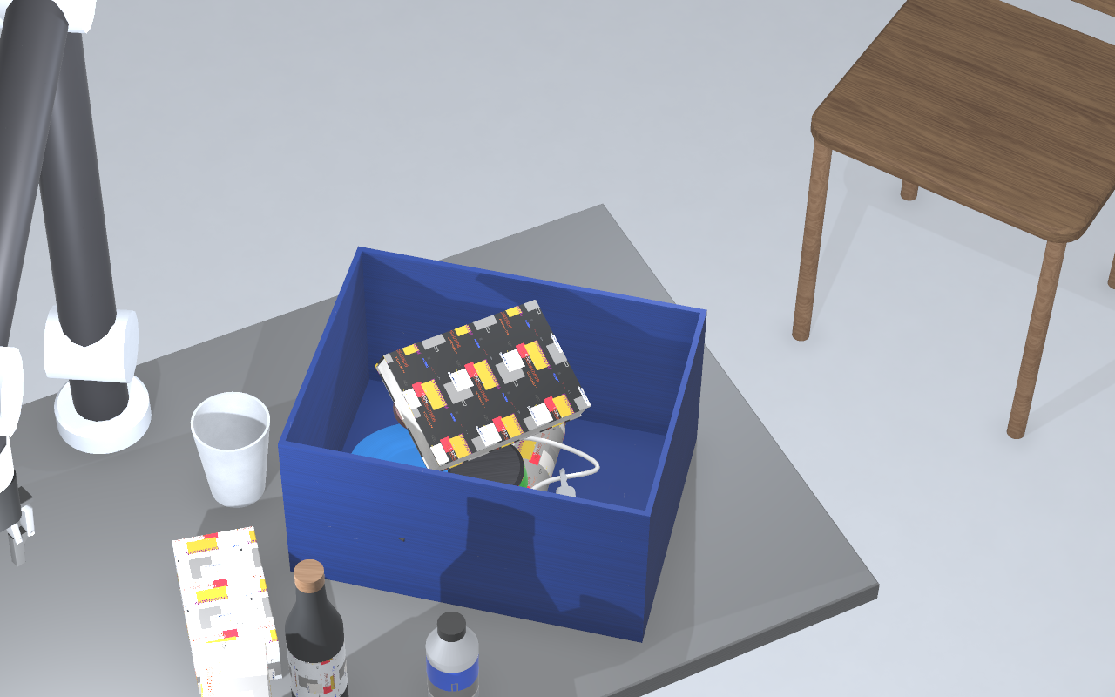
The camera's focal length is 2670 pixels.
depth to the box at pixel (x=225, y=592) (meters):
2.86
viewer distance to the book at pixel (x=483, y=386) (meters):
2.87
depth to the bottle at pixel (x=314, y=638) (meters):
2.72
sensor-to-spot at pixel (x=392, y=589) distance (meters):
2.94
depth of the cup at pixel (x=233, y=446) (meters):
3.04
